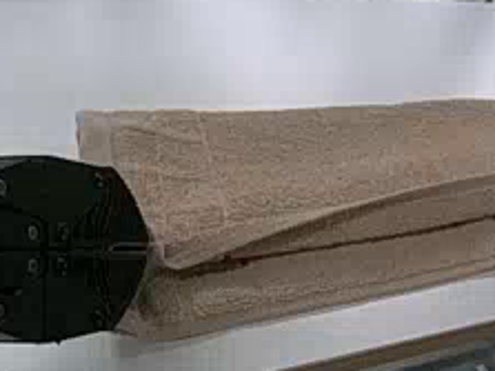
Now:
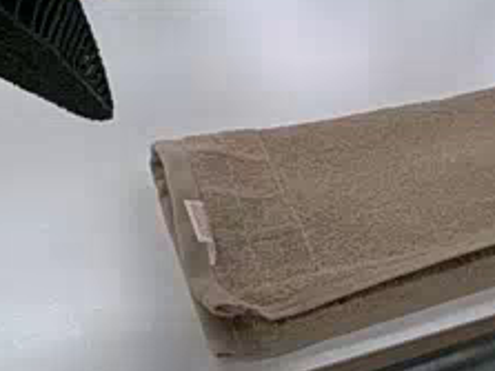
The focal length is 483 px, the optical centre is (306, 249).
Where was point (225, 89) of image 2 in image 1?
[169, 75]
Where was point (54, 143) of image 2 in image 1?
out of view
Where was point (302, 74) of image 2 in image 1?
[253, 70]
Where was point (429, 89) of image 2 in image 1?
[379, 97]
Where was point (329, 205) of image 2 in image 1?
[259, 192]
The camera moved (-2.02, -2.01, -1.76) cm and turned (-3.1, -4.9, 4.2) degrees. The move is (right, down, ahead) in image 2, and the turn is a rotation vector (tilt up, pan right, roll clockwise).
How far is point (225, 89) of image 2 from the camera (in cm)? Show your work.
Match in image 1: (169, 75)
Lens distortion: small
Corrected for the turn = (169, 75) rotated by (3.1, 4.9, -4.2) degrees = (197, 58)
Shift in y = 58 - 89 = -31 px
Pixels from centre = 58 - 249 = -191 px
Depth = (focal length * move down - pixels from centre * move ahead) / shift = (483 * (-2.01) - (-191) * (-1.76)) / (-31) = (-970.83 - 336.16) / (-31) = -1306.99 / (-31) = 42.2 cm
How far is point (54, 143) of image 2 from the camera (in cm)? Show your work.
Match in image 1: out of view, so can't triangulate
Depth by eye: about 34.8 cm
